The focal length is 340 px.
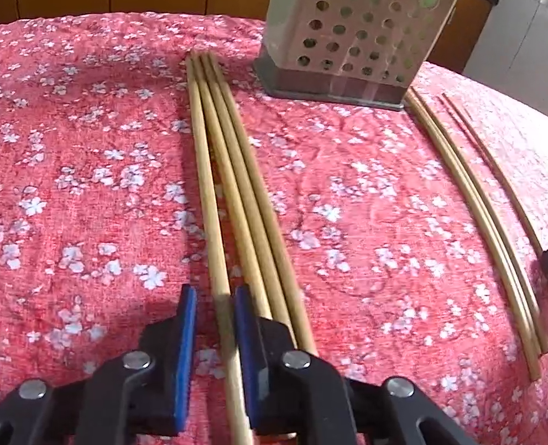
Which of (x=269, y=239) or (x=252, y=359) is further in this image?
(x=269, y=239)

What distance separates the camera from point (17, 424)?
45mm

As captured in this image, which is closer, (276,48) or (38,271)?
(38,271)

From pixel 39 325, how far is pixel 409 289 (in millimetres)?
168

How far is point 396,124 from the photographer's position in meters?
0.260

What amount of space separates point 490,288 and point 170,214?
193 mm

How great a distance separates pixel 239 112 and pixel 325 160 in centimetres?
6.4

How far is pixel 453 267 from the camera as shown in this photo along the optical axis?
180 millimetres

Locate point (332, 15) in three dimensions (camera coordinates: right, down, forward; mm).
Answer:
(44, -133, 191)

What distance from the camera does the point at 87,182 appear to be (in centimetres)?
14.8

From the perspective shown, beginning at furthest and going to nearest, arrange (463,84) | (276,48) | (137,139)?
(463,84)
(276,48)
(137,139)

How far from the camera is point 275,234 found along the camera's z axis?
15.4 centimetres

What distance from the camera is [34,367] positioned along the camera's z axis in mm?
93

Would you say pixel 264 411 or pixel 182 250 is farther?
pixel 182 250

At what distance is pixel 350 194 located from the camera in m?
0.190

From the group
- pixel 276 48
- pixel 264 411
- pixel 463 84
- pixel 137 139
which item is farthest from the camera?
pixel 463 84

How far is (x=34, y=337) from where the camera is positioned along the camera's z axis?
99 millimetres

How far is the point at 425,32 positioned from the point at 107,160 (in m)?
0.242

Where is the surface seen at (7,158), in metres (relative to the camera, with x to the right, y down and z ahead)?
(-0.143, -0.035, 0.141)

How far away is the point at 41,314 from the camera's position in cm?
10.5

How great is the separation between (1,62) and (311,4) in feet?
0.819

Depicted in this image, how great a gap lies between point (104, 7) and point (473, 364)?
4.711 ft

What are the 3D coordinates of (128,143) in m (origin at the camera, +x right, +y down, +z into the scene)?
(-0.079, -0.044, 0.171)
